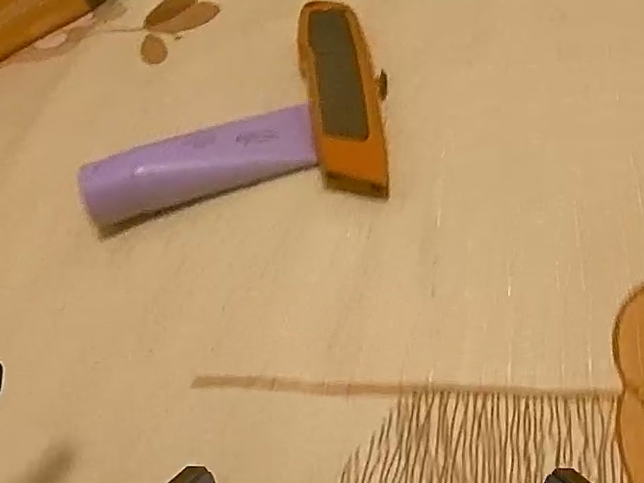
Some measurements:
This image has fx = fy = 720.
Input: For someone facing the lens head-on, which arm, right or left, could reach the purple tube without crossing their body?
Output: right
Input: To get the purple tube out of the picture by the longest sideways route, do I slide it left or right?
Output: right
